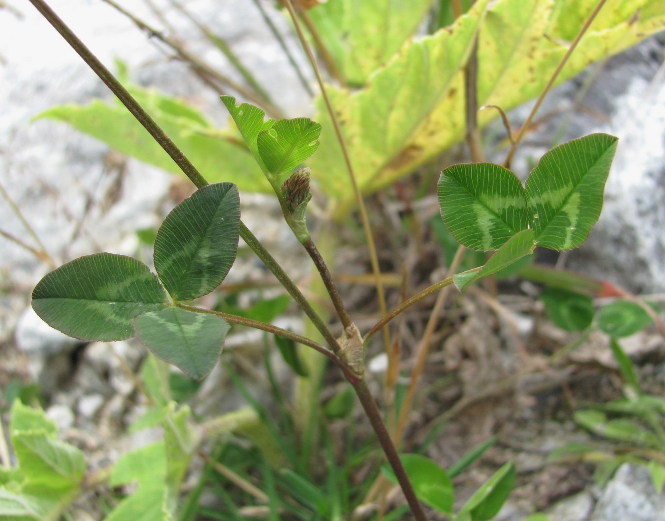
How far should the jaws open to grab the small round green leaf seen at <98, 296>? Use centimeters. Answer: Around 1.3cm across.
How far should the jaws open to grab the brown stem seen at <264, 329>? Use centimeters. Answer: Around 0.1cm across.
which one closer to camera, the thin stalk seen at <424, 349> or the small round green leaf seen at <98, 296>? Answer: That's the small round green leaf.
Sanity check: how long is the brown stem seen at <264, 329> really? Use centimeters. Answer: close to 2.7cm
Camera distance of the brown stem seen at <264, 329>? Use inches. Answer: Roughly 4.5in.
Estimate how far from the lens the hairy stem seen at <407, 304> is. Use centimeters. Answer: Looks like 12.0cm.
